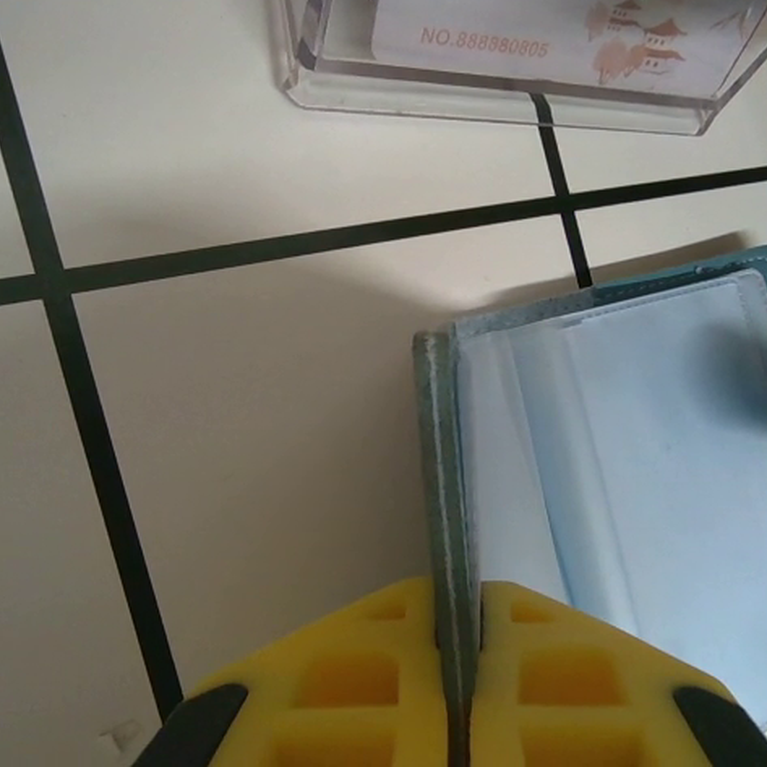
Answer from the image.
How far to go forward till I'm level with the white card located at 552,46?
around 6.5 cm

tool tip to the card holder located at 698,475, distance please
around 7.5 cm

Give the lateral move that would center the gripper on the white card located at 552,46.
right by 1.7 cm

